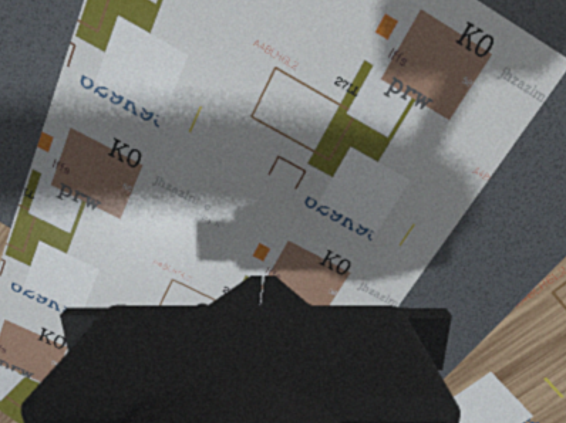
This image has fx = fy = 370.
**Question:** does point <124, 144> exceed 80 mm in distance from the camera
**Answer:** Yes.

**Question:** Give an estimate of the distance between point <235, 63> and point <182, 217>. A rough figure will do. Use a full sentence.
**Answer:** A string stretched from point <235, 63> to point <182, 217> would measure 82 mm.

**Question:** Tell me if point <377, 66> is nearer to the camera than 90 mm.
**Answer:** No.

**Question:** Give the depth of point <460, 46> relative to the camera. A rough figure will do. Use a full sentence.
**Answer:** The range from the camera to point <460, 46> is 174 mm.

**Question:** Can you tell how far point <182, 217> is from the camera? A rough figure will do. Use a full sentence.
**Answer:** Along the camera's viewing axis, point <182, 217> is 195 mm out.

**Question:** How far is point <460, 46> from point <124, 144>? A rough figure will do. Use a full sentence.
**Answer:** The distance separating point <460, 46> and point <124, 144> is roughly 167 mm.

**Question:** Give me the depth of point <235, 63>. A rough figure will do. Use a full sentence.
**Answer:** The z-distance from the camera to point <235, 63> is 177 mm.

